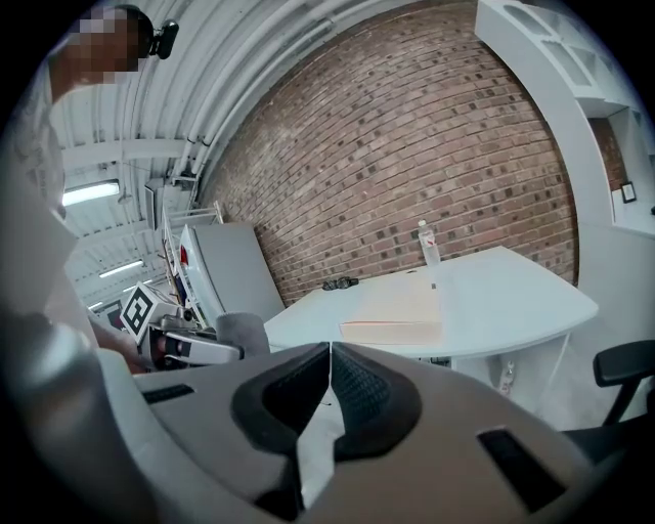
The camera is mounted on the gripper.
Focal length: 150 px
Which lies at a shorter distance from the camera: the spot at (244, 137) or the slab at (399, 306)?
A: the spot at (244, 137)
B: the slab at (399, 306)
Answer:
B
How far away from the viewer does the spot at (448, 239) sit?
A: 67 cm
B: 141 cm
C: 299 cm
Answer:
A
Depth-wise, how much farther is the spot at (210, 193) than the spot at (329, 212)?
A: 301 cm
B: 77 cm
C: 152 cm
D: 39 cm
Answer:
B
Of the spot at (456, 168) and the spot at (197, 270), which sits deeper in the scene?
A: the spot at (197, 270)
B: the spot at (456, 168)
Answer:
A
Checking: how far is the spot at (210, 193) from the slab at (399, 306)?
A: 1982 cm
B: 505 cm
C: 255 cm
D: 1001 cm
Answer:
C
What is the distance between the camera and the spot at (338, 219)?
A: 180 cm
B: 49 cm
C: 94 cm
Answer:
C
